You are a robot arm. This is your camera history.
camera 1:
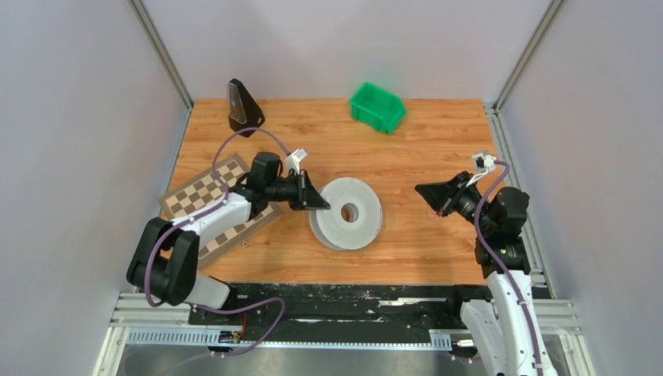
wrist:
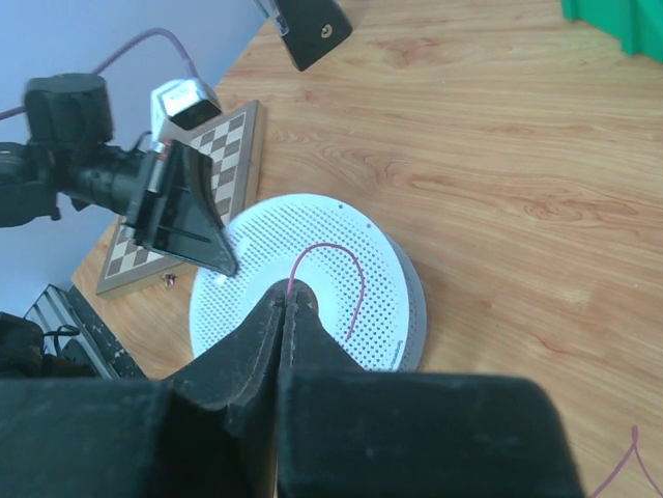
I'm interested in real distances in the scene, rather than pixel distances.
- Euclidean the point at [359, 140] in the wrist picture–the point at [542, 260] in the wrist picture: 11 inches
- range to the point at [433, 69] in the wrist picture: 23 inches
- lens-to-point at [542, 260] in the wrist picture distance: 15 inches
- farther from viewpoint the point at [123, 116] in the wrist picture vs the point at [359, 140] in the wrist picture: the point at [123, 116] in the wrist picture
